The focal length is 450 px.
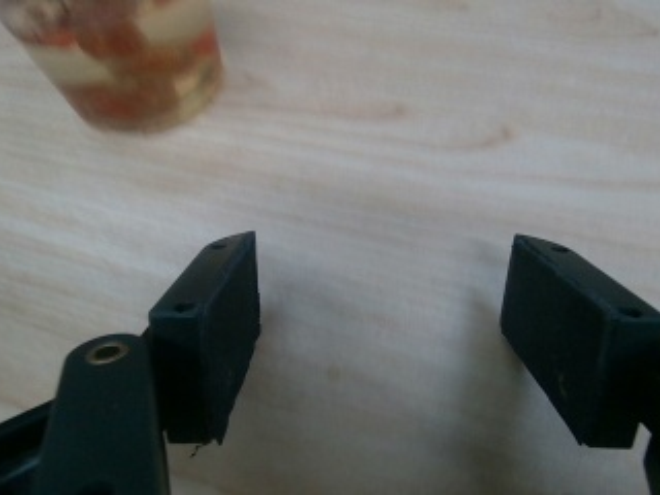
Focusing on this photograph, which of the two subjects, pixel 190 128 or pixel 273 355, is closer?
pixel 273 355

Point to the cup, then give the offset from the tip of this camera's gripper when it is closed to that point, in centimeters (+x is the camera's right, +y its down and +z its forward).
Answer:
(122,62), offset (-6.4, -5.4, 0.4)

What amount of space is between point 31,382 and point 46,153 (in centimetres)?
6.9

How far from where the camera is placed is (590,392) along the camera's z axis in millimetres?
65

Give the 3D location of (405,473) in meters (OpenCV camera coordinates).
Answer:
(0.016, 0.047, 0.093)

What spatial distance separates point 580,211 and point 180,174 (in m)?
0.113

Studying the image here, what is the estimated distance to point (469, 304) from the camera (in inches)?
4.33

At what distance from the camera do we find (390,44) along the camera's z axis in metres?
0.155

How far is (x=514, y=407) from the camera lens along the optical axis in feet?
0.323

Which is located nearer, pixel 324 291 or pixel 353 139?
pixel 324 291

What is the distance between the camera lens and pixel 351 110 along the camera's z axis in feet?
0.462

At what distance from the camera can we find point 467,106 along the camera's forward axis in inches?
5.53

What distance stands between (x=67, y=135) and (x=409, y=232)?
10.8 centimetres

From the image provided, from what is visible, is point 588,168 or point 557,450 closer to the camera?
point 557,450

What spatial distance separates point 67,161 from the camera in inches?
5.26

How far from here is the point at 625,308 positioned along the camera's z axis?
6.3 centimetres

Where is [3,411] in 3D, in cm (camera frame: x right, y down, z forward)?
(-7.3, 3.7, 10.1)

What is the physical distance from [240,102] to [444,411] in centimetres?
10.8
